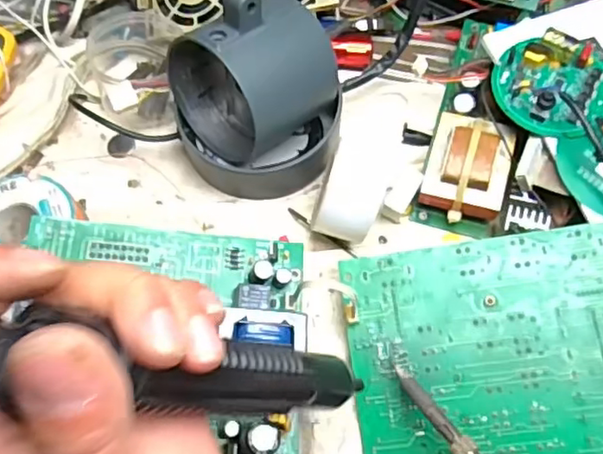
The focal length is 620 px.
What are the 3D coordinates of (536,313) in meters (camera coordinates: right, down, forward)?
(0.127, 0.047, 0.342)

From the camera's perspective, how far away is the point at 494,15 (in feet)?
1.464

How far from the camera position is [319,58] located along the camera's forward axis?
1.195 feet

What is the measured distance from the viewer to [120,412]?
0.473 ft

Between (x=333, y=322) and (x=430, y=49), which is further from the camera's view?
(x=430, y=49)

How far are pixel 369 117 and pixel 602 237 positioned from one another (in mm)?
164

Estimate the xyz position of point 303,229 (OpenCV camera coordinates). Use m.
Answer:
(0.001, 0.001, 0.398)

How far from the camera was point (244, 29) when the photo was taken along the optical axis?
0.333 meters

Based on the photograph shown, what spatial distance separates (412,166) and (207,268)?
145 mm

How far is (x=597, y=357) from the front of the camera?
1.092 feet

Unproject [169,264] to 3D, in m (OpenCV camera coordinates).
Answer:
(-0.077, 0.022, 0.361)

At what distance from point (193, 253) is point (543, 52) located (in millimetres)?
244

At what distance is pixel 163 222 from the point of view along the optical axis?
1.315 ft

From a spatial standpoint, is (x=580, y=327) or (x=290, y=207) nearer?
(x=580, y=327)

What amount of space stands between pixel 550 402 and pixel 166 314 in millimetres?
231

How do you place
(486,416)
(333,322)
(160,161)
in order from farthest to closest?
1. (160,161)
2. (333,322)
3. (486,416)

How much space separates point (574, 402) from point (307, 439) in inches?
5.57

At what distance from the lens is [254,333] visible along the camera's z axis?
325 mm

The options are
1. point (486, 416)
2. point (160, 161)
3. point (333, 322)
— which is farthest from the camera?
point (160, 161)

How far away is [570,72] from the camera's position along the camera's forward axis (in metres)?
0.379

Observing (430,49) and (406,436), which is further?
(430,49)

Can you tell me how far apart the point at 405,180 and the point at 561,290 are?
0.358 feet

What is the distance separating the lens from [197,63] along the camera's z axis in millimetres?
377
